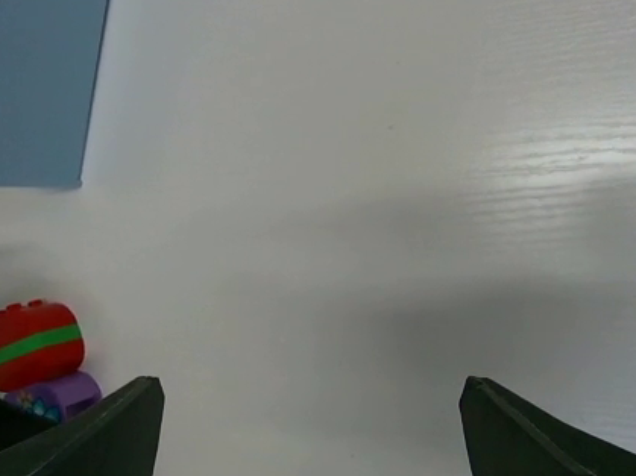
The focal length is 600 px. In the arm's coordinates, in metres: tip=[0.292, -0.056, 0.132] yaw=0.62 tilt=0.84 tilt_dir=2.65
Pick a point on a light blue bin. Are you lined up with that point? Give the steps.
Light blue bin: at (5, 128)
Going straight down, the gripper lands at: (454, 313)
Gap right in the image ~ -0.222 m
Gap up in the image ~ 0.093 m
Image right, in the arm's axes = (cos(yaw), sin(yaw)) = (cos(0.62), sin(0.62)) = (0.814, 0.581)
Image up, in the arm's axes = (-sin(yaw), cos(yaw)) = (-0.581, 0.814)
Move = gap right * image right + gap up * image up = -0.222 * (0.814, 0.581) + 0.093 * (-0.581, 0.814) = (-0.235, -0.053) m
Goal = tip + move = (0.292, -0.056) + (-0.235, -0.053) = (0.057, -0.109) m
Distance to move = sqrt((-0.235)**2 + (-0.053)**2) = 0.241 m
Lined up (within 0.02 m)? 0.241 >= 0.02, so no
